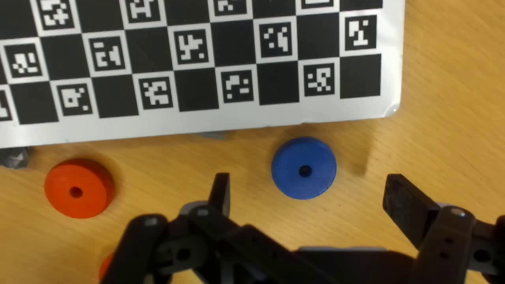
(1) Check whether the width of the blue token seen at 304,163 is under 0.63 in.
Solution: no
(2) Which object has the greater depth, the orange token seen at 79,182 or the checkered board?
Solution: the orange token
